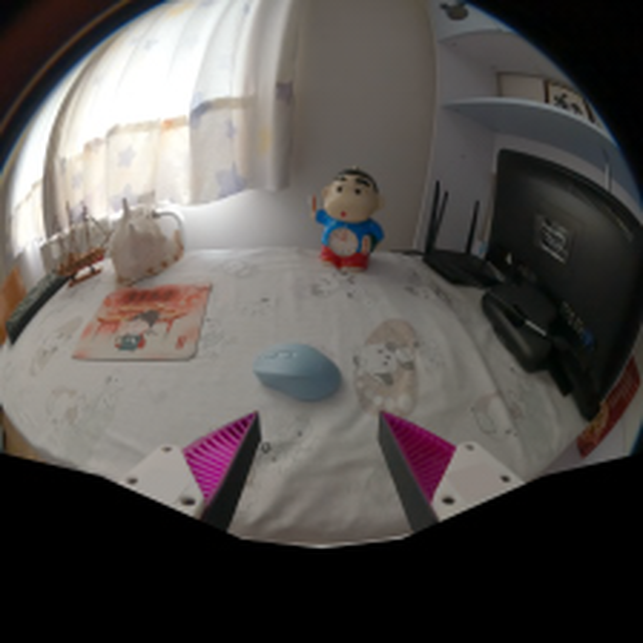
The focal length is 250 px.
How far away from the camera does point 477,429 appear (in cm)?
24.6

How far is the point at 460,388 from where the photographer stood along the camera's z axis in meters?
0.30

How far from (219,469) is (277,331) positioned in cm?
28.4

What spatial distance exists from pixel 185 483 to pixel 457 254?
29.86 inches

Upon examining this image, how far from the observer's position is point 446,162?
0.64m

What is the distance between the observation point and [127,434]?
0.635ft

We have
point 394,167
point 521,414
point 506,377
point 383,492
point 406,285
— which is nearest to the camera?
point 383,492

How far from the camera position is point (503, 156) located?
35.4 cm

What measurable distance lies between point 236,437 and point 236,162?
2.484 ft

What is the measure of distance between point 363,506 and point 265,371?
0.18 meters

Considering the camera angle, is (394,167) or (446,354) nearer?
(446,354)

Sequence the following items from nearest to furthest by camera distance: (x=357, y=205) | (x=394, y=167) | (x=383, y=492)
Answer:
(x=383, y=492) < (x=357, y=205) < (x=394, y=167)

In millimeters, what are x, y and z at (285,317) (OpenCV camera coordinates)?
(-57, -5, 393)

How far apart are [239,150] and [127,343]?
619mm

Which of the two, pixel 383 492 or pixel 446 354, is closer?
pixel 383 492

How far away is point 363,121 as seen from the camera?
0.58m

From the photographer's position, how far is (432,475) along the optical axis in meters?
0.08

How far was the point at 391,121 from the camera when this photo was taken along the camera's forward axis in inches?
22.85

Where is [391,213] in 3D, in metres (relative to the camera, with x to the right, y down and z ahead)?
(0.237, -0.361, 0.775)

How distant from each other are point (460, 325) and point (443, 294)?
0.11m

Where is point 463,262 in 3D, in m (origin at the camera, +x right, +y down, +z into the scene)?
(0.382, -0.156, 0.589)

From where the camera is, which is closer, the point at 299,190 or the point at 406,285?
the point at 406,285

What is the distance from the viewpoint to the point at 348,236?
49.4cm
